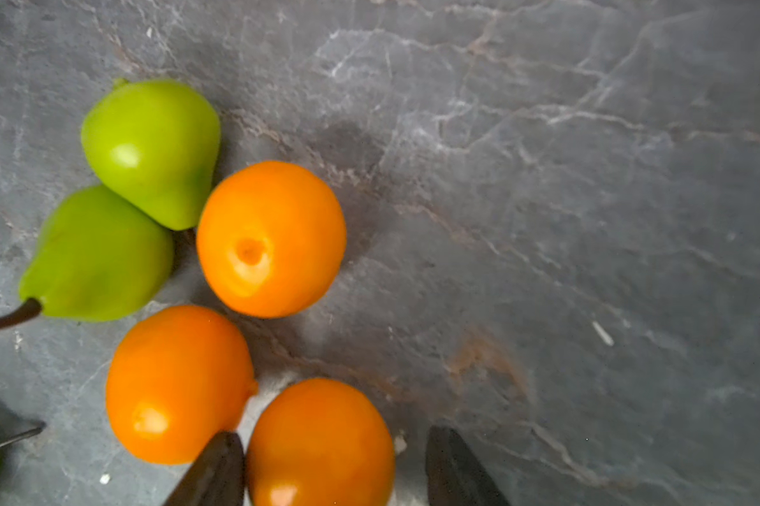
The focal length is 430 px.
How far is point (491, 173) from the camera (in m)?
0.099
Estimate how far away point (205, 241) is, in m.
0.088
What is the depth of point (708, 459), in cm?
8.9
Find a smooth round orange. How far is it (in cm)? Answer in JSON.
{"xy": [182, 382], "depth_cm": 9.1}
